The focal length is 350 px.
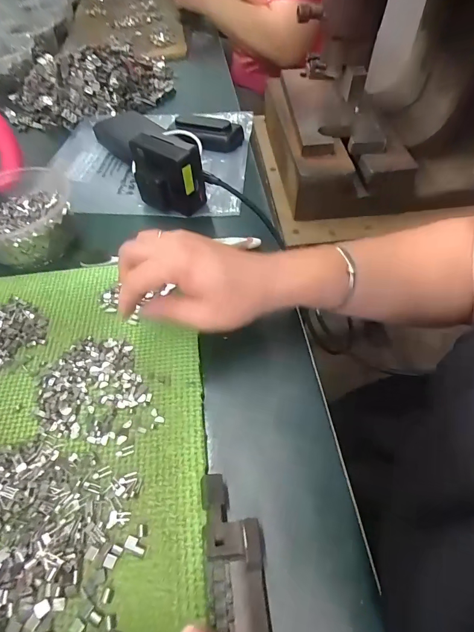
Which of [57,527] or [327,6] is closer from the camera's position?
[57,527]

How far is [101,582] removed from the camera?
19.6cm

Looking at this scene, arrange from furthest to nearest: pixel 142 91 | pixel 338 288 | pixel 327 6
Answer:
pixel 142 91, pixel 327 6, pixel 338 288

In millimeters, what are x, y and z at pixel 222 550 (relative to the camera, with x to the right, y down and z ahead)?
(-8, 133, 196)

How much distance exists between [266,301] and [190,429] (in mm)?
107

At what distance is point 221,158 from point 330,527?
0.445 meters

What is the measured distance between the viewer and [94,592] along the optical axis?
0.635 ft

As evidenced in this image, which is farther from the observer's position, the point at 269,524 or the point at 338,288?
the point at 338,288

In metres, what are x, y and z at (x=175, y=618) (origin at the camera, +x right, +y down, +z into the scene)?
(-0.033, 0.162, 0.186)

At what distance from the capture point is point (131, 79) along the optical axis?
1.900ft

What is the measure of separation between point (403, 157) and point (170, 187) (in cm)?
25.8

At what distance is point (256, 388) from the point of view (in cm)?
27.1

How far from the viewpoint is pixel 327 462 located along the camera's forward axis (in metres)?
0.238

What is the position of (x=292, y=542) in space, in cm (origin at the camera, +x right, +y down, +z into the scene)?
(3.4, 13.7, 21.1)

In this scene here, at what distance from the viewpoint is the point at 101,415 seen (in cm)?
25.6

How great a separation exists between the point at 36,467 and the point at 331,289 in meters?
0.242

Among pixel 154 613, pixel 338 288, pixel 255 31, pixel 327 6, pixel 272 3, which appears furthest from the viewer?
pixel 255 31

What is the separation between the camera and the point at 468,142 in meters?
0.473

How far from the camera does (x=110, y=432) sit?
0.808 ft

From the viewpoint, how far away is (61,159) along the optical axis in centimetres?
51.5

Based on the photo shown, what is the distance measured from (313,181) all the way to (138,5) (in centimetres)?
99.8

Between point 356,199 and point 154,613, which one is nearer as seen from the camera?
point 154,613

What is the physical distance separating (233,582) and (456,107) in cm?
51.9
